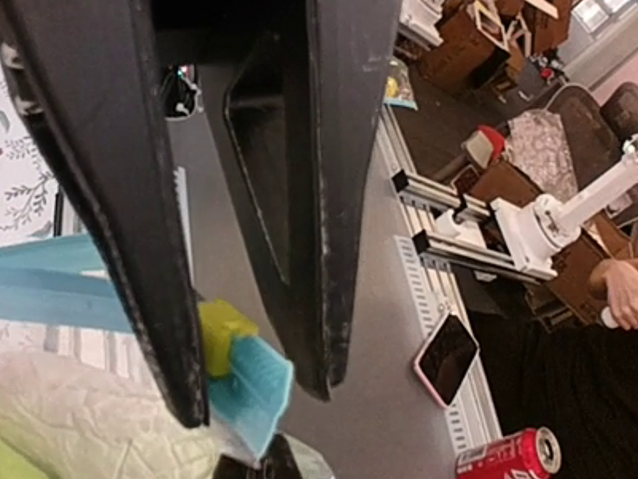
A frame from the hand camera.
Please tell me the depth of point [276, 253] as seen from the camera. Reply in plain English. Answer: Approximately 3.5 inches.
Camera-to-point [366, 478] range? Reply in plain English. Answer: It's roughly 20.1 inches from the lens.
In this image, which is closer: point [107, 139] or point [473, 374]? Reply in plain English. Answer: Point [107, 139] is in front.
